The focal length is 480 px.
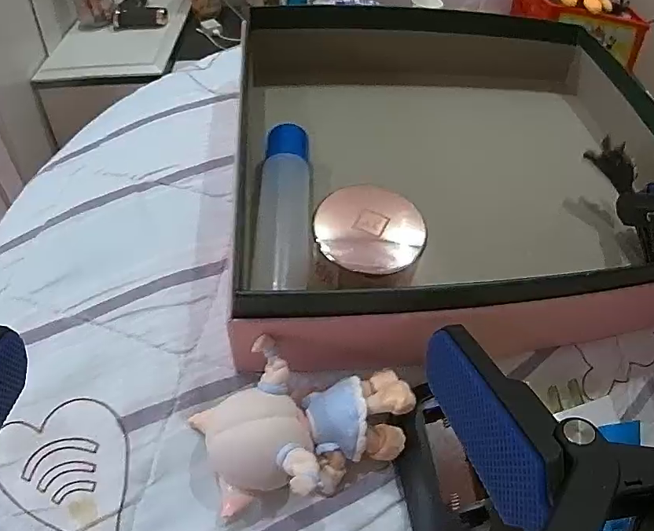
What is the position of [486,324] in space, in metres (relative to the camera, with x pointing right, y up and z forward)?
(0.067, -0.026, 0.194)

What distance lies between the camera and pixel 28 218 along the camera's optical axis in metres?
0.244

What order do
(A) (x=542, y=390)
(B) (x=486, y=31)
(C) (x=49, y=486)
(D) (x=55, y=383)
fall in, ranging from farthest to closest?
(B) (x=486, y=31) > (A) (x=542, y=390) > (D) (x=55, y=383) > (C) (x=49, y=486)

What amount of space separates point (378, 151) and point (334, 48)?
0.310 feet

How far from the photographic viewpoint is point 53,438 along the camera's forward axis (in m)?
0.172

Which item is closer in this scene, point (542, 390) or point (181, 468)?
point (181, 468)

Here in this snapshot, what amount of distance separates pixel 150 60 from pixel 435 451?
35.78 inches

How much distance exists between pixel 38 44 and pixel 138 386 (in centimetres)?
97.0

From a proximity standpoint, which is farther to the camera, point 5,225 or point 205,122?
point 205,122

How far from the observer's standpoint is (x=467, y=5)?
3.412 feet

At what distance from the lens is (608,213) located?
0.280 metres

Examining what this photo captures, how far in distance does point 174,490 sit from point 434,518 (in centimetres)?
10.0

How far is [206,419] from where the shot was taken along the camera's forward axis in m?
0.188

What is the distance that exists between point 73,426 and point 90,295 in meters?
0.069

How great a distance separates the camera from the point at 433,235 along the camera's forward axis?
0.852 ft

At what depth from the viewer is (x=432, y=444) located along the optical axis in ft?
0.604

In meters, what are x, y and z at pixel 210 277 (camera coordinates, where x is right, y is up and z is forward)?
(-0.057, -0.006, 0.233)

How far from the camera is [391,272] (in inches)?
7.08

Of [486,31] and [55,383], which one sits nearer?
[55,383]

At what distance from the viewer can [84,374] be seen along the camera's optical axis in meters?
0.193

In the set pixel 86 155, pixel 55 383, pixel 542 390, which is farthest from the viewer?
pixel 86 155

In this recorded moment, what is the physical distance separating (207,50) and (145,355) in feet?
2.990

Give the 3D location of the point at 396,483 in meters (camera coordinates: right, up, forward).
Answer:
(0.032, -0.088, 0.182)
